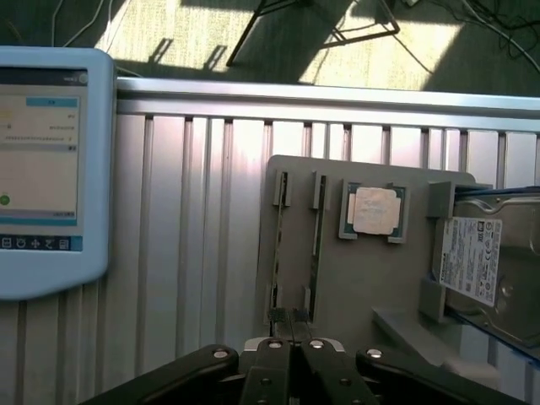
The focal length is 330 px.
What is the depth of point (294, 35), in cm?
117.7
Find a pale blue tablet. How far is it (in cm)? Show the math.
Location: (56, 90)
Edges: (57, 48), (57, 290)
Size in the image = 290 - 48 = 242 px
Physical size ≈ 21.7 cm
Depth = focal length * physical size / size in the image = 330 * 21.7 / 242 = 29.6 cm
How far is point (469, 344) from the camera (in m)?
0.334
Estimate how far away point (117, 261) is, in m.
0.330
